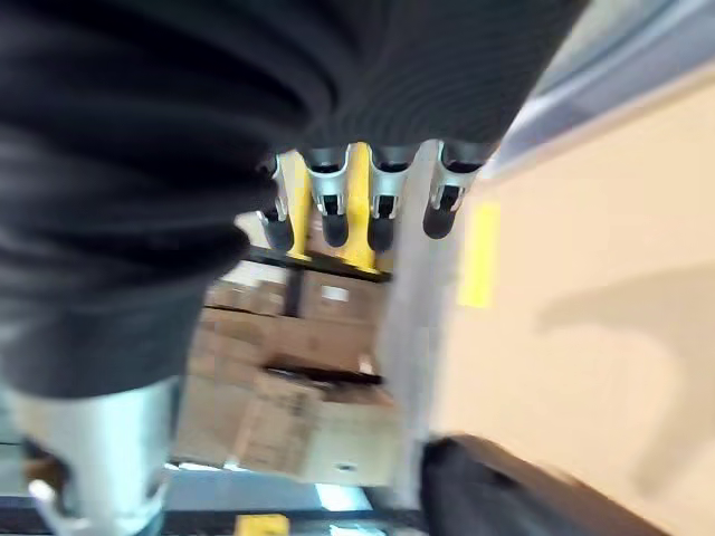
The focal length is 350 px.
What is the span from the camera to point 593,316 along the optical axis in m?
0.27

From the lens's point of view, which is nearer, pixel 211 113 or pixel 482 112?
pixel 211 113

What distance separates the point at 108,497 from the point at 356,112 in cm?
13.1

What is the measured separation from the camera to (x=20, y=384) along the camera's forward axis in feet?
0.22

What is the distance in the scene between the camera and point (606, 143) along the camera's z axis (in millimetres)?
287

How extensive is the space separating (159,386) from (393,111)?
0.09 metres

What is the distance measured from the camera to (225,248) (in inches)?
2.79

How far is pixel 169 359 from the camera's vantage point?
7.6 centimetres

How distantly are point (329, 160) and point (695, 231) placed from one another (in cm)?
24.3

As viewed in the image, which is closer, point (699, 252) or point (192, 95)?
point (192, 95)

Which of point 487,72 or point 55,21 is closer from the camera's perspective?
point 55,21

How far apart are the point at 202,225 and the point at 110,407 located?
50mm

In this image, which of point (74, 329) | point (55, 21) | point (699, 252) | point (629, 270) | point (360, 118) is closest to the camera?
point (55, 21)

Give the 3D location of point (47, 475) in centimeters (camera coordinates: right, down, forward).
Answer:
(-8.3, 5.3, 9.8)

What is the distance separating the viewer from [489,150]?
0.11 meters

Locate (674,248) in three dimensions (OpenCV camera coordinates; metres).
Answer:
(0.217, -0.025, 0.228)

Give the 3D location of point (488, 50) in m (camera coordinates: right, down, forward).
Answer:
(0.027, -0.044, 0.066)

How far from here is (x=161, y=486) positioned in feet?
0.41

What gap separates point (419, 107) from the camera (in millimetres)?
80

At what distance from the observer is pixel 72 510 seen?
0.364 feet

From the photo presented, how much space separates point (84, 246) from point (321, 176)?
99 millimetres

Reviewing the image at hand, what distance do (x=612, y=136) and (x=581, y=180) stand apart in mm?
38

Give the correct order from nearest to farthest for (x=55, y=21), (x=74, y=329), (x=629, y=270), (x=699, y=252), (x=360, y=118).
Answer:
(x=55, y=21) → (x=74, y=329) → (x=360, y=118) → (x=699, y=252) → (x=629, y=270)
